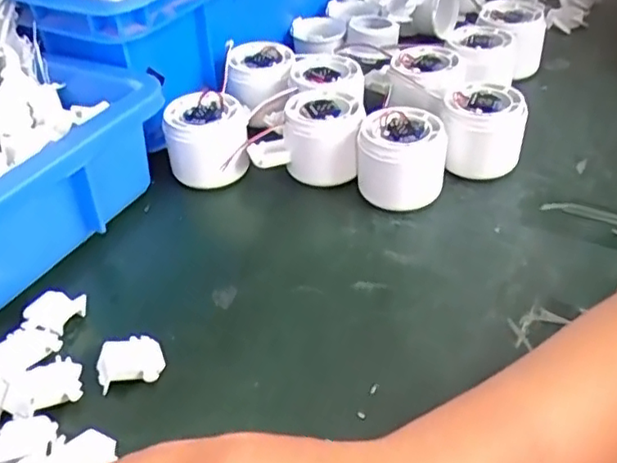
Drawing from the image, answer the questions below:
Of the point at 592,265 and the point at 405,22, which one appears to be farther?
the point at 405,22

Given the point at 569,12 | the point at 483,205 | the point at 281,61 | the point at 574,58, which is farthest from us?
the point at 569,12

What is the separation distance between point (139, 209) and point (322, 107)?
147 mm

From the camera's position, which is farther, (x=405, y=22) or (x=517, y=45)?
(x=405, y=22)

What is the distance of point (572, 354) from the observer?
0.271 m

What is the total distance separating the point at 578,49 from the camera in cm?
61.1

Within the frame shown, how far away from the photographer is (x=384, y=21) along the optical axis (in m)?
0.607

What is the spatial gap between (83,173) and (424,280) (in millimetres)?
212

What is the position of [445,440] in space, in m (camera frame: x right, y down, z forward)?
(0.052, 0.079, 0.242)

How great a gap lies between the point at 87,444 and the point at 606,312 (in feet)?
0.801

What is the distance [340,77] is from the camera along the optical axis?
0.482 m

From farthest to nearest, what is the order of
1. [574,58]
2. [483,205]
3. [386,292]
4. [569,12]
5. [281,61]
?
[569,12], [574,58], [281,61], [483,205], [386,292]

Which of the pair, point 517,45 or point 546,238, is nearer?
point 546,238

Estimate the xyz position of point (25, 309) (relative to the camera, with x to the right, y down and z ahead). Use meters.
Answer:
(-0.164, 0.045, 0.372)

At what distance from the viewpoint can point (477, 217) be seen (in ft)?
1.394

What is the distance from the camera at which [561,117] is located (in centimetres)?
49.8

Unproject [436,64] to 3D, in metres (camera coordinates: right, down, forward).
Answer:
(0.098, -0.129, 0.492)

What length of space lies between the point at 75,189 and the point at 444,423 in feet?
0.839

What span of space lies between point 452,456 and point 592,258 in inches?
8.03

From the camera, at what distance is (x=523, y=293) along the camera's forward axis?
0.367 m

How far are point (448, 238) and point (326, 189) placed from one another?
0.095 meters

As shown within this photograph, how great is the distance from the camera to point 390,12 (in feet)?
1.988

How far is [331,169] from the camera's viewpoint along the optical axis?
1.464 feet
